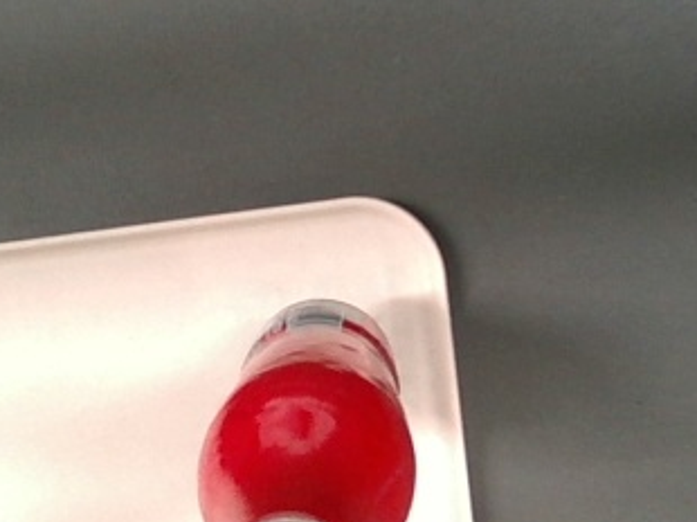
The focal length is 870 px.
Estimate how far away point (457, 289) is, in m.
0.35
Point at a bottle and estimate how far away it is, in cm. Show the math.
Position in the image: (306, 460)
Opposite edges: (203, 515), (405, 515)
Size in pixels = 405 - 203 = 202 px
Actual size ~ 4.2 cm
Distance = focal length * actual size / size in pixels = 870 * 4.2 / 202 = 18.1 cm
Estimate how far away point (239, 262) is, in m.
0.35
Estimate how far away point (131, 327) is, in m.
0.36
